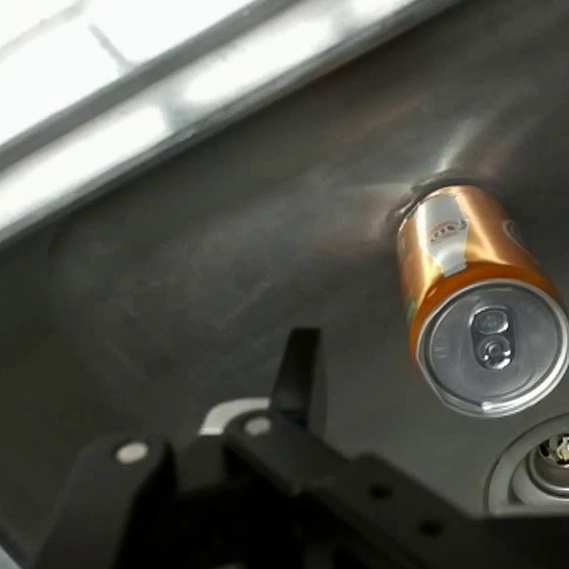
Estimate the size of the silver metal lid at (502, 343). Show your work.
Physical size: about 5.4 cm
Edge pixels: (438, 395), (553, 302)
Apparent size = sqrt((553 - 438)^2 + (395 - 302)^2) = 148 px
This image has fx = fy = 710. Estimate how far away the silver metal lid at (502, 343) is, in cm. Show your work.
Depth = focal length * physical size / apparent size = 710 * 5.4 / 148 = 25.9 cm
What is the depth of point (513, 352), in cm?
25.5
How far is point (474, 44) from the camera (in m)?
0.310
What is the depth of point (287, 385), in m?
0.131
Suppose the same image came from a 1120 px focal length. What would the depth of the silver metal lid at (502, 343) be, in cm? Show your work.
Depth = focal length * physical size / apparent size = 1120 * 5.4 / 148 = 40.9 cm
